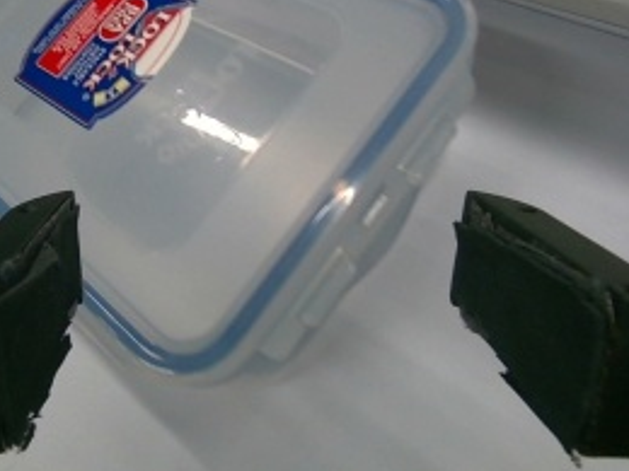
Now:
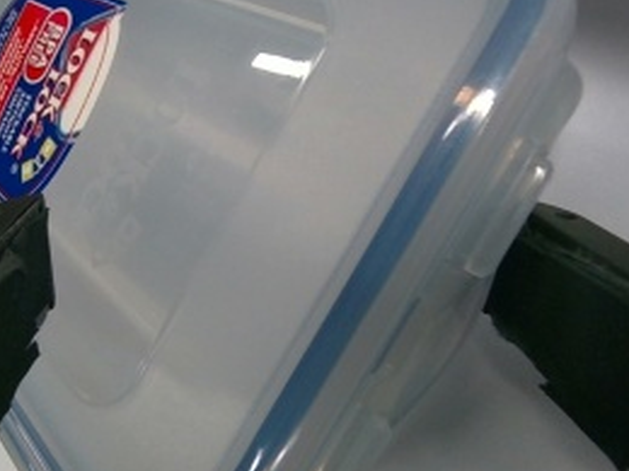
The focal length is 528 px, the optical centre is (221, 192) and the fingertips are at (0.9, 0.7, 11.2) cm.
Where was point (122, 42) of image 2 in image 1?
[188, 25]
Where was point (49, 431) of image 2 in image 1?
[103, 278]
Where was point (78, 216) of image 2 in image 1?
[148, 130]
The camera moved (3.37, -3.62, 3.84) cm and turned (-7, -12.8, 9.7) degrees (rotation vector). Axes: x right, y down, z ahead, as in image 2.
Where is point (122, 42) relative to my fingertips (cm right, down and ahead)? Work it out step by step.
Same point in image 1: (188, 25)
Lens distortion: small
Without the rotation = (188, 25) rotated by (7, 12.8, -9.7) degrees = (272, -52)
Parallax in x = 272 - 122 = 150 px
Pixels from centre = 272 - 221 = 51 px
Depth = (focal length · move right - pixels from centre · move ahead) / parallax = (528 · 3.37 - 51 · 3.84) / 150 = (1779.36 - 195.84) / 150 = 1583.52 / 150 = 10.6 cm
Right of the camera = (x - centre x) · depth / focal length = (122 - 221) · 10.6 / 528 = -2.0 cm
Down from the camera = (y - centre y) · depth / focal length = (42 - 192) · 10.6 / 528 = -3.0 cm
From the fingertips = (right, down, depth) - fingertips = (-2.0, -3.0, 10.6) - (0.9, 0.7, 11.2) = (-2.9, -3.7, -0.6) cm
Would the fingertips close on that exact spot? no
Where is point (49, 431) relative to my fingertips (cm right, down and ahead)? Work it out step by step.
Same point in image 1: (103, 278)
Lens distortion: small
Without the rotation = (103, 278) rotated by (7, 12.8, -9.7) degrees = (233, 220)
Parallax in y = 220 - 431 = -211 px
Pixels from centre = 220 - 192 = 28 px
Depth = (focal length · move down - pixels from centre · move ahead) / parallax = (528 · (-3.62) - 28 · 3.84) / (-211) = (-1911.36 - 107.52) / (-211) = -2018.88 / (-211) = 9.6 cm
Right of the camera = (x - centre x) · depth / focal length = (49 - 221) · 9.6 / 528 = -3.1 cm
Down from the camera = (y - centre y) · depth / focal length = (431 - 192) · 9.6 / 528 = 4.3 cm
From the fingertips = (right, down, depth) - fingertips = (-3.1, 4.3, 9.6) - (0.9, 0.7, 11.2) = (-4.0, 3.6, -1.6) cm
Would the fingertips close on that exact spot? no
